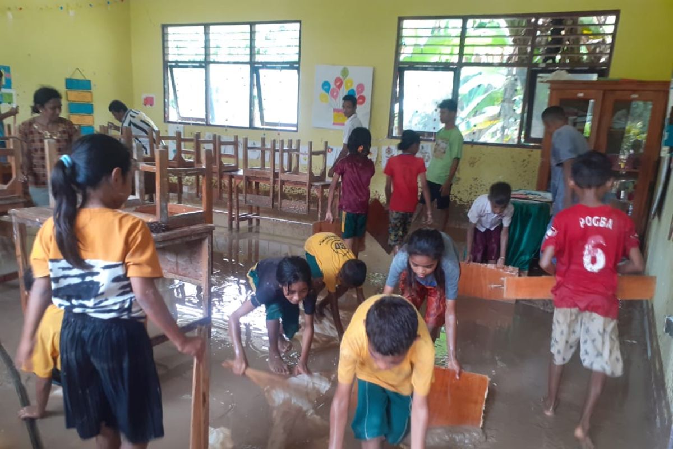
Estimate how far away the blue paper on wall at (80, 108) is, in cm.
688.3
